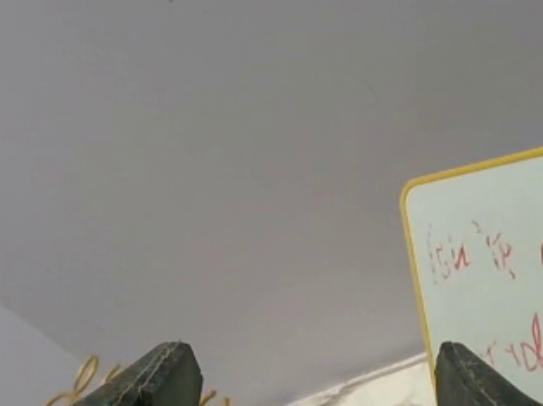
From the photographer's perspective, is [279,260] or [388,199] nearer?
[388,199]

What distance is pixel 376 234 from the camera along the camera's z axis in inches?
28.94

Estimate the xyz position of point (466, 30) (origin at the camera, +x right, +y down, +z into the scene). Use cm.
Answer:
(16.5, -14.6, 57.5)

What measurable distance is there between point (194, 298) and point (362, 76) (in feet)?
1.28

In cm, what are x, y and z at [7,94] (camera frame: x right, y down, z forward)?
(-27.3, -11.1, 74.9)

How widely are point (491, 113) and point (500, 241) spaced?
13.7cm

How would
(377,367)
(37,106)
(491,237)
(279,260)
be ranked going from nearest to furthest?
(491,237) → (37,106) → (279,260) → (377,367)

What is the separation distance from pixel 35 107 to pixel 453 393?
27.69 inches

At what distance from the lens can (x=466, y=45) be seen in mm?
584

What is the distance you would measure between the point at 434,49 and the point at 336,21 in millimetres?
89

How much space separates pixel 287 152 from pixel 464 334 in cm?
25.4

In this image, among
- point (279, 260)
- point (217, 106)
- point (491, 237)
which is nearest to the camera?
point (491, 237)

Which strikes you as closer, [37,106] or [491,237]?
[491,237]

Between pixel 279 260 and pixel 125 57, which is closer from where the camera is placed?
pixel 125 57

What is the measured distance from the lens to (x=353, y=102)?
2.114 feet

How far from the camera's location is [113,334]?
974 mm

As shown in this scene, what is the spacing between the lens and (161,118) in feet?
2.34

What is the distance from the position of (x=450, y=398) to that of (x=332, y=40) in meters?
0.52

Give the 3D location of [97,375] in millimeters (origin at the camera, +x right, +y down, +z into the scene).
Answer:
(-264, 265, 1044)

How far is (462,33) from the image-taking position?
1.898ft

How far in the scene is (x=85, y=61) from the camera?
27.39 inches

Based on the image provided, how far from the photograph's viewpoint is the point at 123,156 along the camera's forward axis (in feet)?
2.50

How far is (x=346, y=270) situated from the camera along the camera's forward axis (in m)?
0.78
